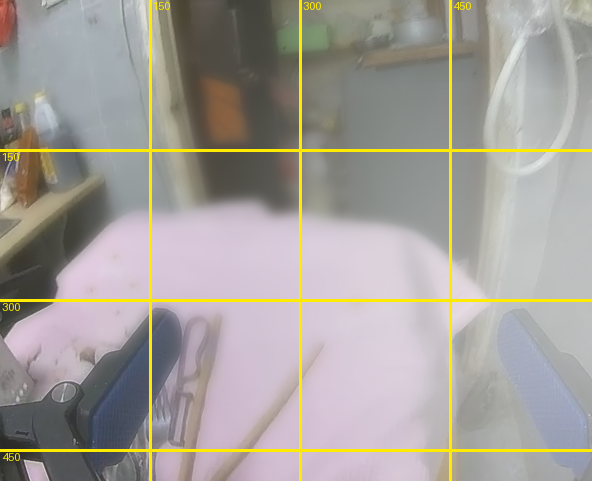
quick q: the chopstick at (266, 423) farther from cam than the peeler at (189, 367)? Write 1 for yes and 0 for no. 0
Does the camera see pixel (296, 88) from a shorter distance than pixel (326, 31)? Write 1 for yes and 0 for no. 0
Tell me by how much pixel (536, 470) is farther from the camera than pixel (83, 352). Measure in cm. 33.8 centimetres
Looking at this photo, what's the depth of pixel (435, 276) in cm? 45.6 centimetres
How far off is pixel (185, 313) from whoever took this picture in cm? 39.2 centimetres
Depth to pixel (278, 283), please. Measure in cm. 41.7 centimetres
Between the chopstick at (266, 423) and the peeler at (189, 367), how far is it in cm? 10.0 centimetres
